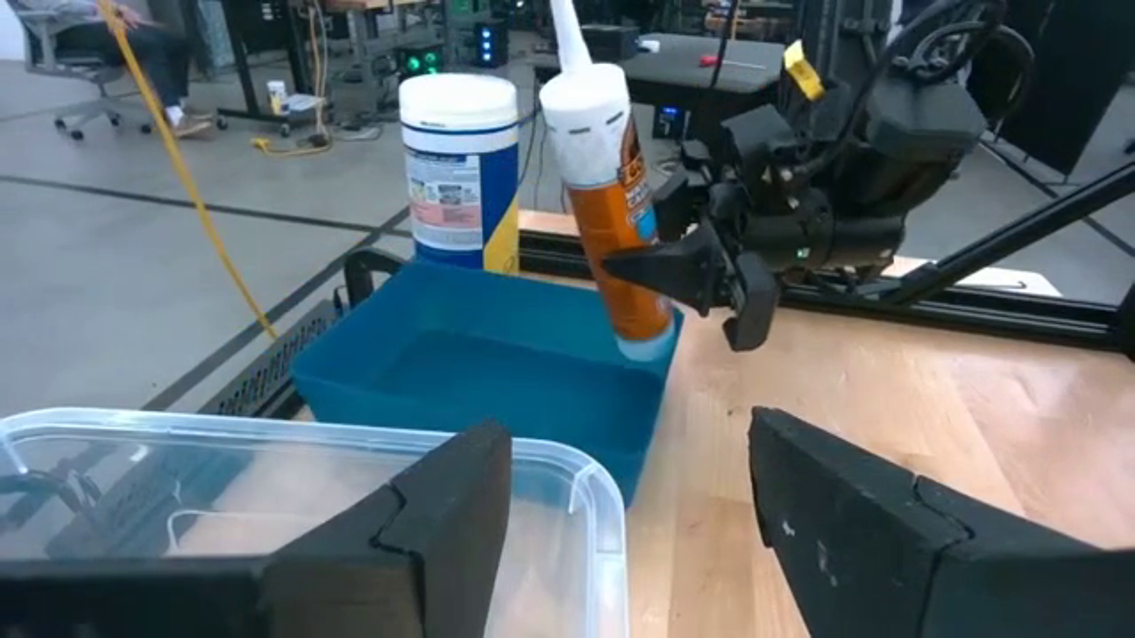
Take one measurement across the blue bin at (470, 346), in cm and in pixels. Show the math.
Actual size ≈ 26.3 cm
Edges: (338, 323), (658, 410)
Size in the image = √((658 − 338)² + (410 − 323)²) = 332 px
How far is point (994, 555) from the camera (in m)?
0.053
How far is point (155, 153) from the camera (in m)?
3.583
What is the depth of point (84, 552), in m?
0.231
